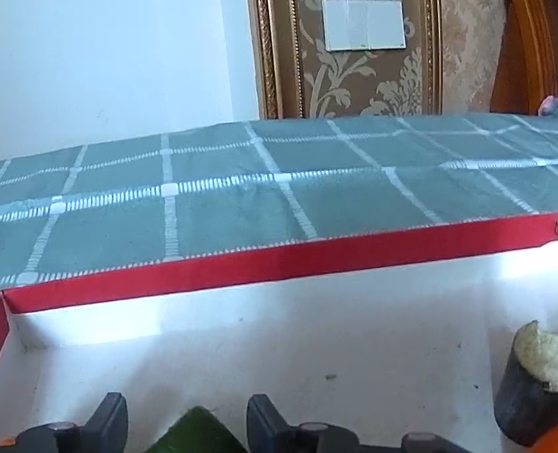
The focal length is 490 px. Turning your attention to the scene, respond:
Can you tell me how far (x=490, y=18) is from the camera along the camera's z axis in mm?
1010

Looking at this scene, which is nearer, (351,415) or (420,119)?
(351,415)

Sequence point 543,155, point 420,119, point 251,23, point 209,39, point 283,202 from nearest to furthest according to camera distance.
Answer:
1. point 283,202
2. point 543,155
3. point 420,119
4. point 251,23
5. point 209,39

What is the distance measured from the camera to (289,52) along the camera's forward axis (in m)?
0.742

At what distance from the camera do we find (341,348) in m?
0.209

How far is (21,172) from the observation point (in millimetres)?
453

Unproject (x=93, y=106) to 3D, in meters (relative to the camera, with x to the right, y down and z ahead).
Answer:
(-0.285, -0.196, 0.722)

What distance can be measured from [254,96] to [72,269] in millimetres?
545

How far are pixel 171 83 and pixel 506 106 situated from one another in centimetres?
76.8

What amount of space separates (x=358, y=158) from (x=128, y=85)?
45.6 centimetres

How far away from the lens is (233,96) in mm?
809

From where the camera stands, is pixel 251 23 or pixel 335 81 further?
pixel 335 81

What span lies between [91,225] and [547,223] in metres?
0.303

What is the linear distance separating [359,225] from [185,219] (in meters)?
0.119

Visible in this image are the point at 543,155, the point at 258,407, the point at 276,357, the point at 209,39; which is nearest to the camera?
the point at 258,407

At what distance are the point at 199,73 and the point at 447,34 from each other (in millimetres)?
555

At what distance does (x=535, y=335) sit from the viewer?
6.63 inches

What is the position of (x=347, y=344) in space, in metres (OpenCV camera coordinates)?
(0.031, 0.051, 0.212)

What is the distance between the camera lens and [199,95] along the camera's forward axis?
31.24 inches

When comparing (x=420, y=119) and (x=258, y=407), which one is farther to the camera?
(x=420, y=119)

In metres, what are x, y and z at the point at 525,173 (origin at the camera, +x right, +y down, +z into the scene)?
(0.232, -0.055, 0.416)

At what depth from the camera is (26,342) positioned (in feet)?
0.673

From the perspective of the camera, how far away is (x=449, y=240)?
9.58 inches
